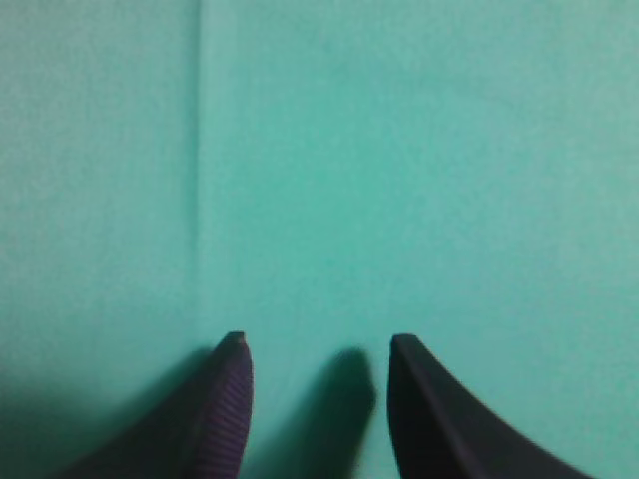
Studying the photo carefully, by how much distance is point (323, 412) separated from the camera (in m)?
0.137

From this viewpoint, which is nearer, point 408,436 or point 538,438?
point 408,436

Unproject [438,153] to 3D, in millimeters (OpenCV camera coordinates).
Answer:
(33, -19, 139)

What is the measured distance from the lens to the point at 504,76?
14.1 centimetres

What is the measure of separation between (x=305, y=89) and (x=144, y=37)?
5.1cm

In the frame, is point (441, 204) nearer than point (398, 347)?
No

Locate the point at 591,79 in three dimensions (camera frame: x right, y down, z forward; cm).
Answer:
(7.7, -4.0, 14.0)

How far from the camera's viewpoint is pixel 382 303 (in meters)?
0.137

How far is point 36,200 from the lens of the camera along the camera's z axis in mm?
143

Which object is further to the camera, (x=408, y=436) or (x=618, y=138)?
(x=618, y=138)

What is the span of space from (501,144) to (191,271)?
0.095 meters

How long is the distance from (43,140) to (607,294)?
0.166m

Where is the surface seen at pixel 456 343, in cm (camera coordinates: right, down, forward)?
(3.7, 3.4, 13.6)

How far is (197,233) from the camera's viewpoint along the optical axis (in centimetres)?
14.0

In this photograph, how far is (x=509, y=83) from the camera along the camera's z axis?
14.1 centimetres

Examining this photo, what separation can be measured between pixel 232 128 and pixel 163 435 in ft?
0.294

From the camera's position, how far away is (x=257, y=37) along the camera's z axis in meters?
0.144

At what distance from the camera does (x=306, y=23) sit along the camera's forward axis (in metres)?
0.144

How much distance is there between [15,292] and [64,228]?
23mm

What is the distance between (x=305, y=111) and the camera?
14.2cm

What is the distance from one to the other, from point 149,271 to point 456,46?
0.110 m
